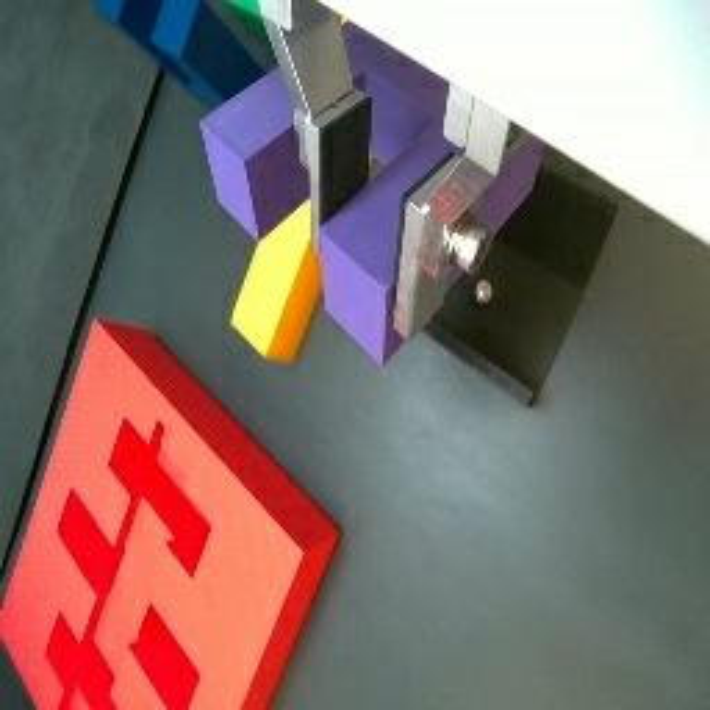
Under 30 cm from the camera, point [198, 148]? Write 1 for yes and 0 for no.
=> 0
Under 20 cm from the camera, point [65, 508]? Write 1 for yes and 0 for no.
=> 0
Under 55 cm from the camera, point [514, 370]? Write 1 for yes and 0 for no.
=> 1
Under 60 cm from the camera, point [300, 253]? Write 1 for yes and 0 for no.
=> 1
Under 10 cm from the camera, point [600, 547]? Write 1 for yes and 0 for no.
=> 0
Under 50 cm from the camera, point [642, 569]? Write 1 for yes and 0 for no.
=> 1
